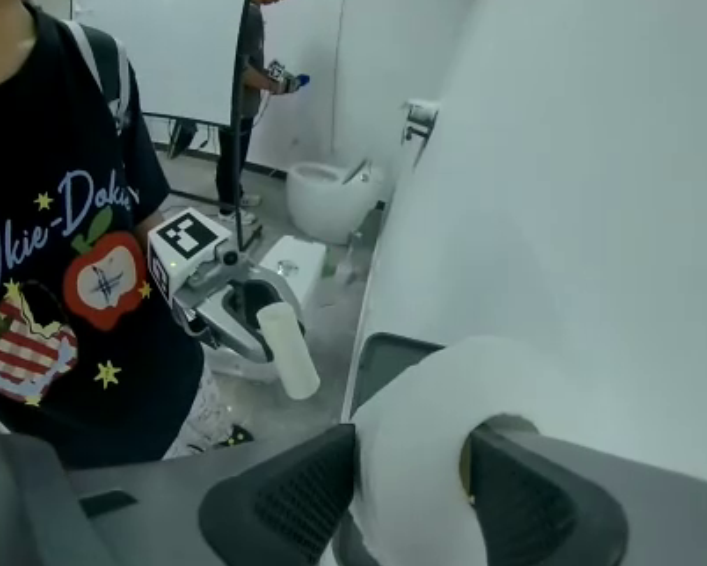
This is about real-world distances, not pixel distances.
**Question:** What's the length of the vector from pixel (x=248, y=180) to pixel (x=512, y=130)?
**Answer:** 248.5 centimeters

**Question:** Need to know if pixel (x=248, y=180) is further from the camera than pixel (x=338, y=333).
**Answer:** yep

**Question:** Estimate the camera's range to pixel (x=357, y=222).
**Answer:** 186.0 centimeters

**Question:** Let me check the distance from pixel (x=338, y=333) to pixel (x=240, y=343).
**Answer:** 121.9 centimeters

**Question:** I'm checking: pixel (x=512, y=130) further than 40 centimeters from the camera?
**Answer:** nope

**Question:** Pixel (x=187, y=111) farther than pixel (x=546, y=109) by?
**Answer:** 81.3 centimeters

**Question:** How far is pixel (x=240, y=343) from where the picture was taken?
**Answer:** 25.8 centimeters

